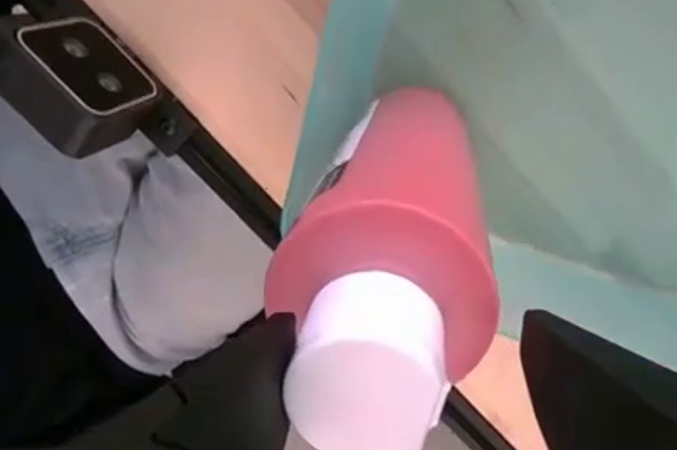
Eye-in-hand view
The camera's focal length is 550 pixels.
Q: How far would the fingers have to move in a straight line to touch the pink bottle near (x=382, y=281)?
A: 15 millimetres
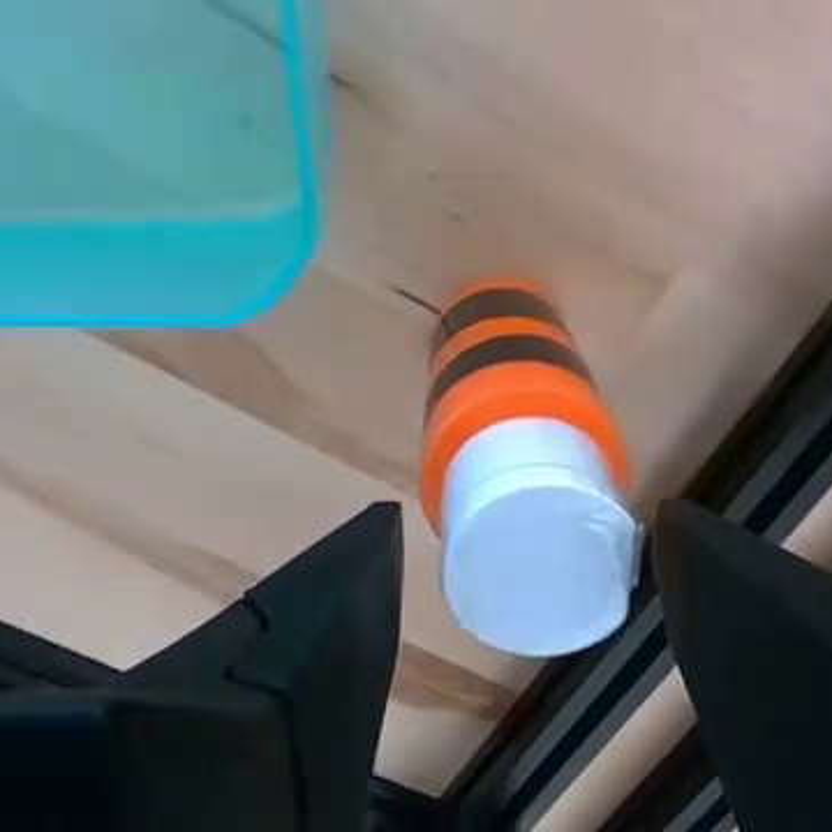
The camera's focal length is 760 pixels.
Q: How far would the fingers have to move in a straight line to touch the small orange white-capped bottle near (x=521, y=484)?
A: 18 millimetres
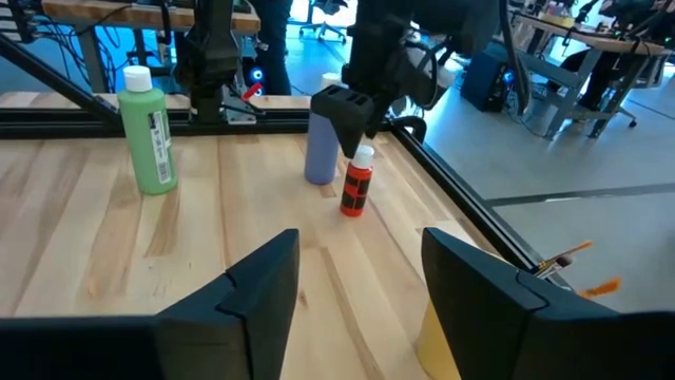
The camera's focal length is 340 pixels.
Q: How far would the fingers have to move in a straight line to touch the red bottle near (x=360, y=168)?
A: 341 millimetres
